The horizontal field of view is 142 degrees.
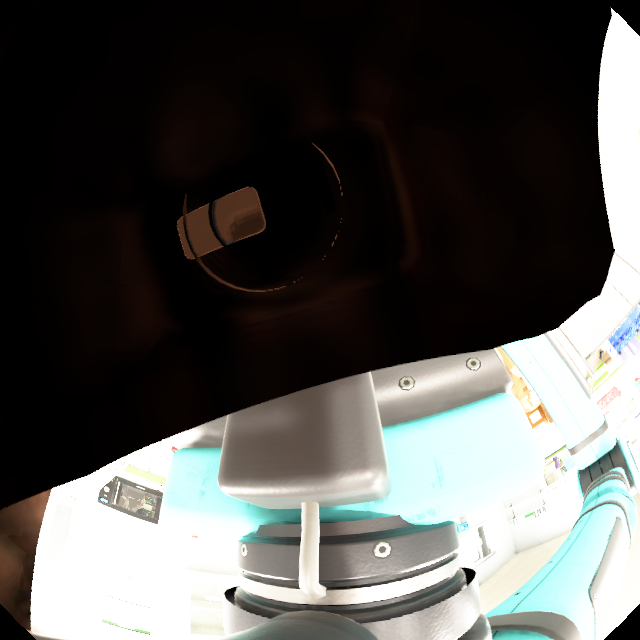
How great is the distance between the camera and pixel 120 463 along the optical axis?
0.547 m

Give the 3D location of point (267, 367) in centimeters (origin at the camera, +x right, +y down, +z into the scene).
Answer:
(-0.6, 0.5, 2.7)

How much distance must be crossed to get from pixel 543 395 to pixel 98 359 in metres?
0.515

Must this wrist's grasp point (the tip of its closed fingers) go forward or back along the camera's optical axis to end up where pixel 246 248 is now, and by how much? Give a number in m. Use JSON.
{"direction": "back", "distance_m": 0.098}

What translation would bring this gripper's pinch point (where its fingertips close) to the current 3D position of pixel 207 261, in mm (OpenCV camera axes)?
(-32, 6, -96)

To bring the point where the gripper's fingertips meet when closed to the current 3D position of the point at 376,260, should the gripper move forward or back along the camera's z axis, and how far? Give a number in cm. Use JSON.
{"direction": "back", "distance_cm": 10.0}

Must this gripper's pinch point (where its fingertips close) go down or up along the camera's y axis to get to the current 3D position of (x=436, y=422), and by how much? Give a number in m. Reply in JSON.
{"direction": "down", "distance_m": 0.046}

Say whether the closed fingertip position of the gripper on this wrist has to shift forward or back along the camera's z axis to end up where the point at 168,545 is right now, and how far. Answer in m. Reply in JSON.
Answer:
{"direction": "forward", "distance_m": 1.176}

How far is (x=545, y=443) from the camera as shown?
3839mm

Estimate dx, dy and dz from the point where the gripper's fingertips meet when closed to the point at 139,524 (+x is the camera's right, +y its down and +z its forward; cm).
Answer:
(-155.4, 177.8, 115.9)

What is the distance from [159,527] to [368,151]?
269.6 centimetres

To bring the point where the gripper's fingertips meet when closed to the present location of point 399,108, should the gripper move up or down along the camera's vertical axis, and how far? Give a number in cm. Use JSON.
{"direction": "up", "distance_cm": 1.6}

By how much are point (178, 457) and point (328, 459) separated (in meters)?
0.060

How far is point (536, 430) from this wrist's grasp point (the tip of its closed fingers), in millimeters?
2516

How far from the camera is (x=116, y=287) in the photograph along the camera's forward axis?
47 mm

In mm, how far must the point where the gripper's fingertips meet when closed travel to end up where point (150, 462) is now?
1978

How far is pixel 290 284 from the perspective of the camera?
0.061 meters

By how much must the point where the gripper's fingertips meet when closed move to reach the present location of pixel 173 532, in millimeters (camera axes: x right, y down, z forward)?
(-1293, 1892, 1296)

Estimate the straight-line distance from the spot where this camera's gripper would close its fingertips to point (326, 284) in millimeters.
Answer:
100

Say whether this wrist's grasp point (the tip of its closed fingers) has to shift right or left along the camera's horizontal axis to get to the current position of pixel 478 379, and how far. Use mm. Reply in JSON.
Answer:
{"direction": "right", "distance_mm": 40}
